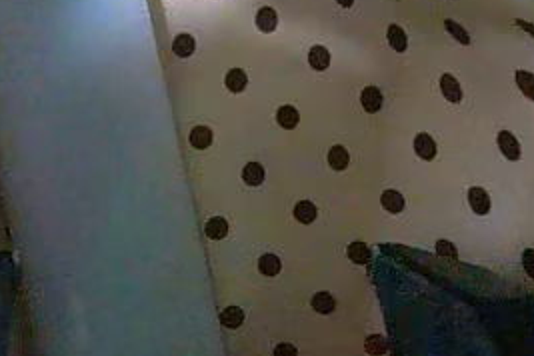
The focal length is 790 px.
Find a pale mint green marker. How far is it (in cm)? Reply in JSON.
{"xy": [59, 31], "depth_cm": 10.5}
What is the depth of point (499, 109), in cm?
9.7
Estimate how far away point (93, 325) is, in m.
0.105
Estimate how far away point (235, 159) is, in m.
0.114
